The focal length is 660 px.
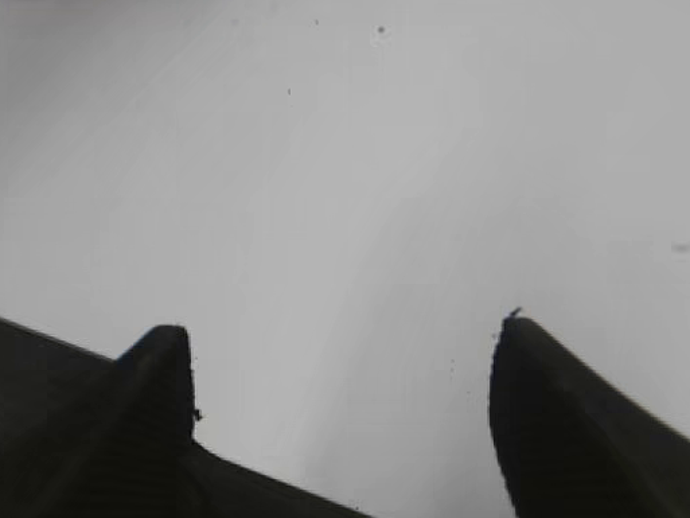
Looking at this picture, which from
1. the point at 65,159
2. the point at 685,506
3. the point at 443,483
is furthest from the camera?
the point at 65,159

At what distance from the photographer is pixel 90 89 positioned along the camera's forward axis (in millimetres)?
396

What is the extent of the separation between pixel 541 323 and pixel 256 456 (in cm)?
15.5

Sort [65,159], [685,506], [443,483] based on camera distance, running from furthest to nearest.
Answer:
[65,159] → [443,483] → [685,506]

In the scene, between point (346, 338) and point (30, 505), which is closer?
point (30, 505)

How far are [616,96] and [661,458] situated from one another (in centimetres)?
34.6

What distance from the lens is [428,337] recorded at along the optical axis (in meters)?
0.334

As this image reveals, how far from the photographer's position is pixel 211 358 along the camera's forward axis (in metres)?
0.335

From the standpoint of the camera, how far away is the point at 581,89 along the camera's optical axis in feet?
1.256

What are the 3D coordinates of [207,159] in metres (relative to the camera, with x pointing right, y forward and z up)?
(-0.078, 0.376, 0.057)

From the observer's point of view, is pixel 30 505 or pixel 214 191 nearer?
pixel 30 505

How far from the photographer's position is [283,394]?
1.072 ft

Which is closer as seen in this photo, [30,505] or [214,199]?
[30,505]

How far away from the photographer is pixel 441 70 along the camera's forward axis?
39.1 cm

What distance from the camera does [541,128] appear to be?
0.375 m

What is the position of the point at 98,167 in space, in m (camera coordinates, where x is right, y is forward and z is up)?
(-0.140, 0.377, 0.052)

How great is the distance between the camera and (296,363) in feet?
1.089

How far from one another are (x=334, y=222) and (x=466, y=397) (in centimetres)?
11.4

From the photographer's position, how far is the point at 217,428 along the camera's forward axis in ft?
1.058

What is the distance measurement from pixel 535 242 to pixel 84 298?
0.239 m

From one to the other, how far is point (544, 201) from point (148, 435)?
300 millimetres

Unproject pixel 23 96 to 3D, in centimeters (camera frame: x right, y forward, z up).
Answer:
(-19.2, 39.6, 9.7)

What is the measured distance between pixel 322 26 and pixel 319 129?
0.243 ft
